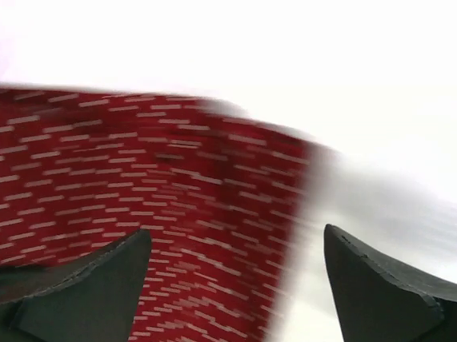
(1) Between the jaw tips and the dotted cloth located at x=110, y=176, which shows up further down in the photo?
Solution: In the photo, the jaw tips appear further down.
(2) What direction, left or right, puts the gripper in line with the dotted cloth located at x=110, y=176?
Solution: Left, that's it.
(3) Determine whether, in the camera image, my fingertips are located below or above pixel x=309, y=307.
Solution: The fingertips appear above pixel x=309, y=307 in the camera image.
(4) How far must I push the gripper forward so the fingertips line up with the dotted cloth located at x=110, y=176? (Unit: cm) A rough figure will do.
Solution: Roughly 7 centimeters.
